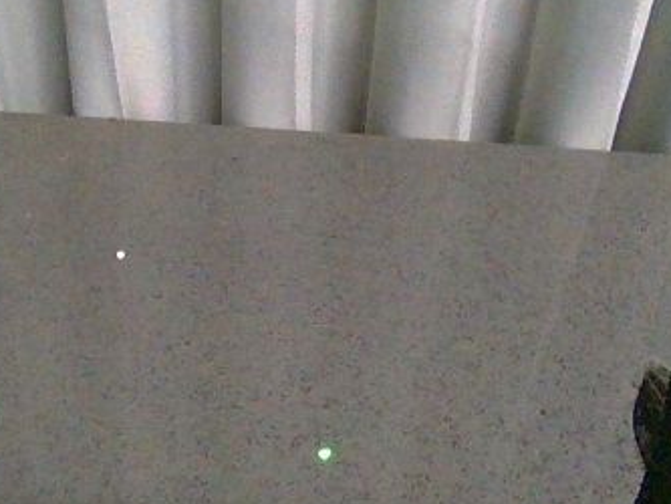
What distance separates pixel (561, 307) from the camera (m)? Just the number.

0.534

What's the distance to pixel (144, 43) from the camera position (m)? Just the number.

0.655

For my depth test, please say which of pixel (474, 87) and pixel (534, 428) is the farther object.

pixel (474, 87)

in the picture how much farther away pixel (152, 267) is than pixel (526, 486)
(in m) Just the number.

0.125

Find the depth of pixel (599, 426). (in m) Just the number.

0.447

